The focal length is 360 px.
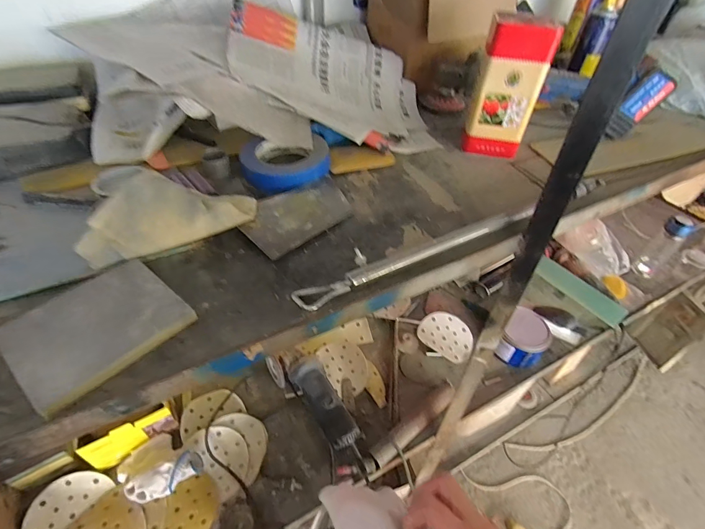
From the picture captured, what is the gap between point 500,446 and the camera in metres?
1.409

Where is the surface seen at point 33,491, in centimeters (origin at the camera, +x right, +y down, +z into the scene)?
(-61.9, 44.1, 70.3)

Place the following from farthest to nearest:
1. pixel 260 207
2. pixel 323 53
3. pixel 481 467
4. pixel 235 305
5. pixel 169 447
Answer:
pixel 481 467 > pixel 169 447 > pixel 323 53 > pixel 260 207 > pixel 235 305

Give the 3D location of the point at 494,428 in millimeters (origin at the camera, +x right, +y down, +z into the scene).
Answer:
(502, 578, 1280)

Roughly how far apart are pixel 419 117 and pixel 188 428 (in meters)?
0.790

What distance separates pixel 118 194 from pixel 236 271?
140 mm

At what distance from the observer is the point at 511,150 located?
547 millimetres

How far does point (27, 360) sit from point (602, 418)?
6.125 ft

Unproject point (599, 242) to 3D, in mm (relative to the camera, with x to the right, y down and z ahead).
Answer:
(731, -65, 1072)

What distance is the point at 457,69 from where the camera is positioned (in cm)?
63.9

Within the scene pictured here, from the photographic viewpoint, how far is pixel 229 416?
2.617 feet

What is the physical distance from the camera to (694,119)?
2.251 feet

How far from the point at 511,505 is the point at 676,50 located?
1.413 m

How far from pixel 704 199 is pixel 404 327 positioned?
1869 mm

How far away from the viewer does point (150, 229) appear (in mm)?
361

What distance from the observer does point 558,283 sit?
3.506 ft

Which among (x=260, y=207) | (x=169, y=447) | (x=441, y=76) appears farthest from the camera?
(x=169, y=447)

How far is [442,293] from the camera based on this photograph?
42.08 inches

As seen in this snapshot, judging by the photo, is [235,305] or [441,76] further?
[441,76]

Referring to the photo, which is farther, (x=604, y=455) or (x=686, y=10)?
(x=604, y=455)

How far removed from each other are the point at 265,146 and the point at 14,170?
0.301 m

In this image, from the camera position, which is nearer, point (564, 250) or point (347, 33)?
point (347, 33)

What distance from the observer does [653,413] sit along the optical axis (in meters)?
1.524
